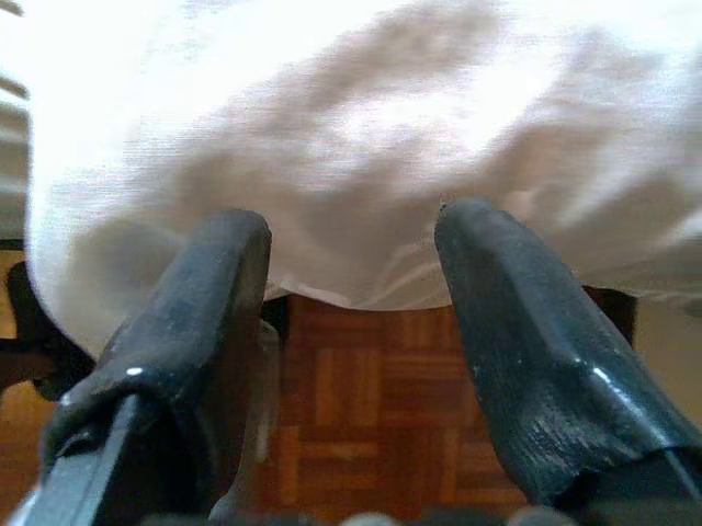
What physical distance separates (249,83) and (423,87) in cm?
4.6

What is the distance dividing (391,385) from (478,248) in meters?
0.819

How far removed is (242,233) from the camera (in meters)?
0.079

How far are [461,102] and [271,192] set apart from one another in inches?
2.30

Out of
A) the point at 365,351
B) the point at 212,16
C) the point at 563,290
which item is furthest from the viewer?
the point at 365,351

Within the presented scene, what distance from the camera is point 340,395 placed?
2.798 feet

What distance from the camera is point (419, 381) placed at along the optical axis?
2.811 ft

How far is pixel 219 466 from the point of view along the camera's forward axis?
6.5cm

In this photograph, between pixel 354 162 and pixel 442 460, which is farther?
pixel 442 460

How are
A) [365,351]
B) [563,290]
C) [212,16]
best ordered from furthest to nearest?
[365,351]
[212,16]
[563,290]

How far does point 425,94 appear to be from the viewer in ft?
0.396

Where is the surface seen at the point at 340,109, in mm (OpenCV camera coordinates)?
(-3, -40, 118)

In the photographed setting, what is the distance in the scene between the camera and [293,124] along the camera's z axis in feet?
0.388

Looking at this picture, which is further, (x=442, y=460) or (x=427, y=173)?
(x=442, y=460)

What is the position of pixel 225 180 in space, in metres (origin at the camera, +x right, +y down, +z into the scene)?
(-0.035, -0.022, 0.124)

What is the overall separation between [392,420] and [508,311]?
0.857 meters

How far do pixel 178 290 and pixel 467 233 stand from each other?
0.051 metres

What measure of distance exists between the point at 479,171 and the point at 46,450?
11.5 cm

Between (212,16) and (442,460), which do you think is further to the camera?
(442,460)

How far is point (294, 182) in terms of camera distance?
0.415 feet

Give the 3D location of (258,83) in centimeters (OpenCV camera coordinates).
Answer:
(-2.4, -4.5, 11.4)

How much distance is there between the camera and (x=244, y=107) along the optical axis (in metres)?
0.116

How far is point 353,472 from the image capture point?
87.1 centimetres
